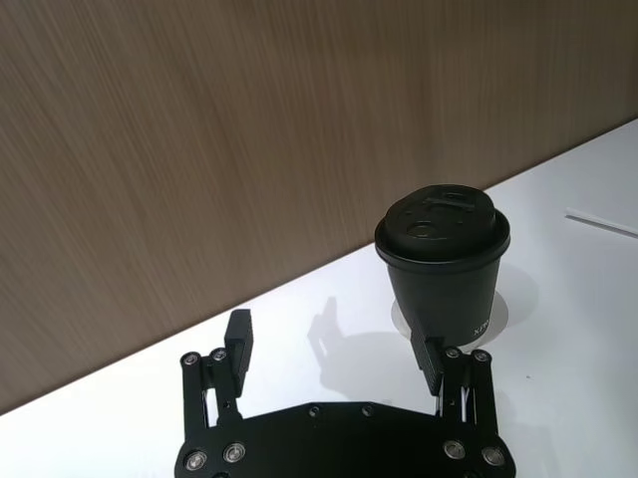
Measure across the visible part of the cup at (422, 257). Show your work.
True size ≈ 8.3 cm
Opposite edges: (375, 245), (496, 276)
Size in pixels = √((496 − 375)² + (276 − 245)²) = 125 px
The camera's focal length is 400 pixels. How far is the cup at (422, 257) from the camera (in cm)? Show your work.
Depth = focal length × true size / size in pixels = 400 × 8.3 / 125 = 26.6 cm
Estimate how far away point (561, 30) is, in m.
0.479
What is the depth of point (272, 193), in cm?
38.4
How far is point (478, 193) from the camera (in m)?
0.276
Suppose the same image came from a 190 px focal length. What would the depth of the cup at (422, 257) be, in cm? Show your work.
Depth = focal length × true size / size in pixels = 190 × 8.3 / 125 = 12.6 cm
